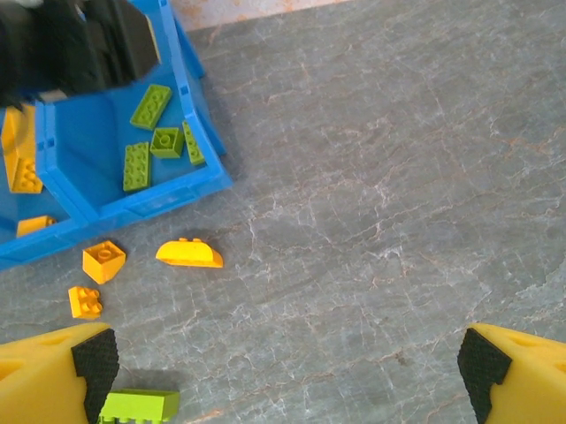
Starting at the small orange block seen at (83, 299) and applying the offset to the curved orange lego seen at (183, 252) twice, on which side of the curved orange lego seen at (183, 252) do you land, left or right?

right

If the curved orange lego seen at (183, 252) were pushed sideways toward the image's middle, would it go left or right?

right

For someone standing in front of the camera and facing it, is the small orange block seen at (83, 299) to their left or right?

right

